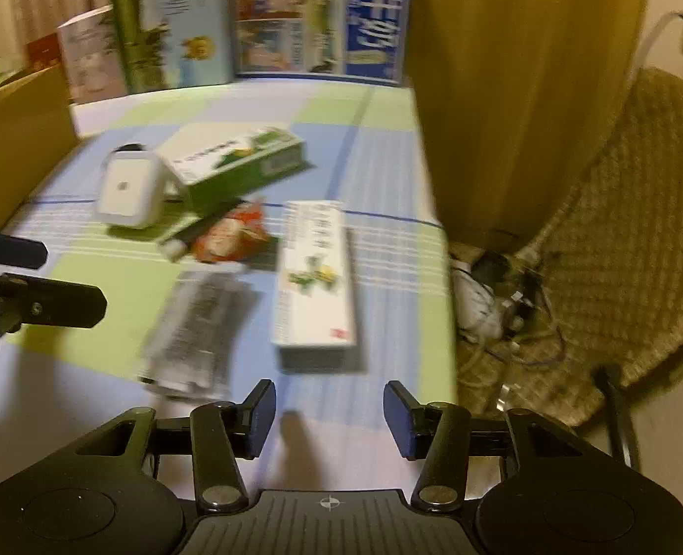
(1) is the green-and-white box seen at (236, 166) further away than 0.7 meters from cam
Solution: no
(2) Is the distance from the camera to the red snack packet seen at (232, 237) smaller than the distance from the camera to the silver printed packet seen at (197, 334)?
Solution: no
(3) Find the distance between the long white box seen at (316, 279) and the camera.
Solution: Close to 20.9 centimeters.
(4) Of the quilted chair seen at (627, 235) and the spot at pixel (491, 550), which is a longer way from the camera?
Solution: I think the quilted chair seen at (627, 235).
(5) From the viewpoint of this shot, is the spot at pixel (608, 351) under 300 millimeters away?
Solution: no
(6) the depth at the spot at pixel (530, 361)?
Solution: Estimated at 58.2 centimeters.
